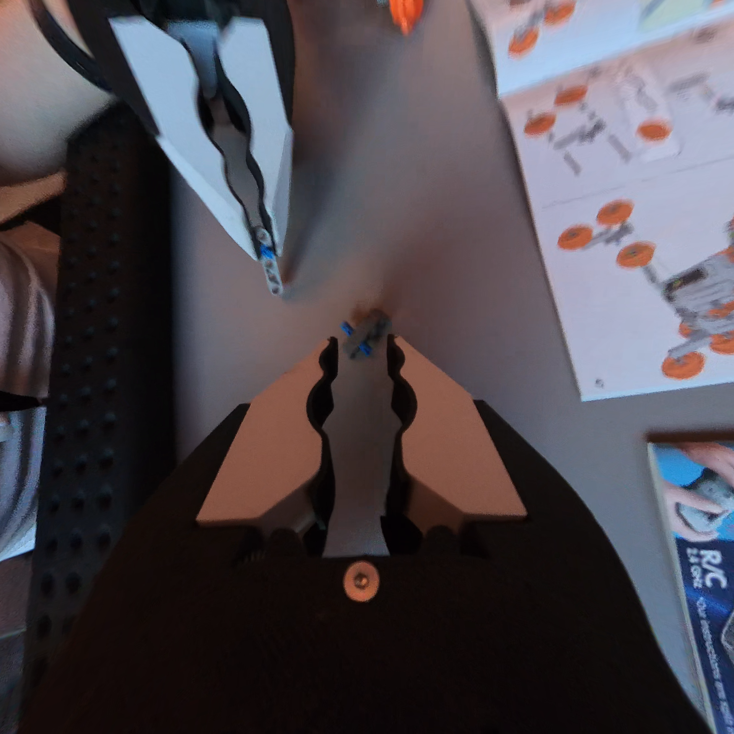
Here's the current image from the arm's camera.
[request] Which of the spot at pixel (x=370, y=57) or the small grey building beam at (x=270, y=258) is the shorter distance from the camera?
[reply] the small grey building beam at (x=270, y=258)
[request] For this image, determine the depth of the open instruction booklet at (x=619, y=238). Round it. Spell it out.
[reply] six inches
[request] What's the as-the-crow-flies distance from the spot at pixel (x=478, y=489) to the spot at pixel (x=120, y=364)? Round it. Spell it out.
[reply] nine inches
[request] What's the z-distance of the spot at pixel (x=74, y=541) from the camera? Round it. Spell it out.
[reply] seven inches
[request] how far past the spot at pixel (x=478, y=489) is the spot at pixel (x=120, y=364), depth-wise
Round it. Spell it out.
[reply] five inches
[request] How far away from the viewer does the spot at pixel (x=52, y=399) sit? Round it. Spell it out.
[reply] eight inches
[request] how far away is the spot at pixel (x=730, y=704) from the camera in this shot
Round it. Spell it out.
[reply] four inches
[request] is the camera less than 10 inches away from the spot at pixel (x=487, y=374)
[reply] yes
